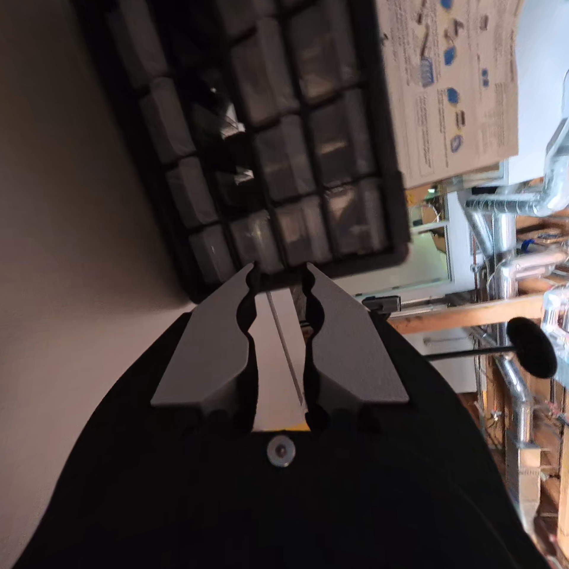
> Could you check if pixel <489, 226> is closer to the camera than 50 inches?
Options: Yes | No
No
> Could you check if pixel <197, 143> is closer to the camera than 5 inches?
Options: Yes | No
No
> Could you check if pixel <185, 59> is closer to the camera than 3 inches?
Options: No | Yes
No
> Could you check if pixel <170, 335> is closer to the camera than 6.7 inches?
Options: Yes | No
Yes
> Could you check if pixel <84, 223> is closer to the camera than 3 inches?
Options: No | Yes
No
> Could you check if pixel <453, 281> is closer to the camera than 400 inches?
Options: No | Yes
Yes
